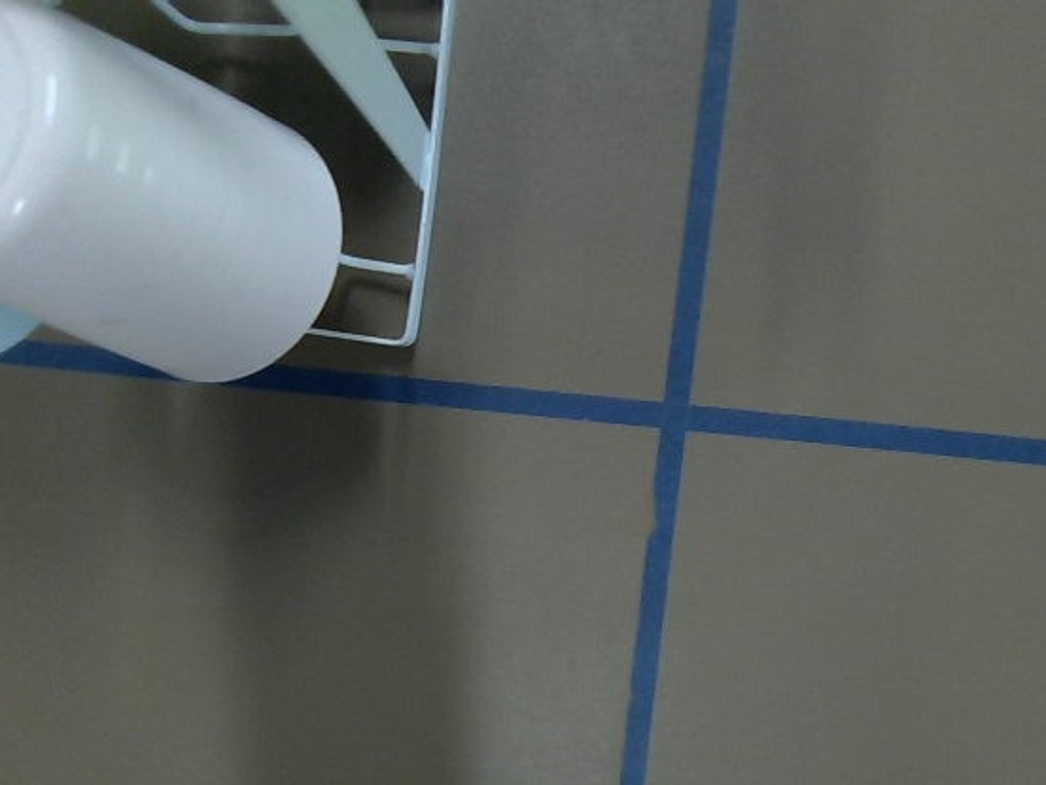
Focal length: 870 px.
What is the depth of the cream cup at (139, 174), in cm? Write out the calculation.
Real size ≈ 6.4 cm
Opposite edges: (73, 333), (182, 73)
Size in pixels = sqrt((182 - 73)^2 + (333 - 73)^2) = 282 px
Depth = focal length * real size / size in pixels = 870 * 6.4 / 282 = 19.7 cm
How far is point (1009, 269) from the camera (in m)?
0.327
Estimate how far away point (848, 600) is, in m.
0.336
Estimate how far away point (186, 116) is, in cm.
19.2
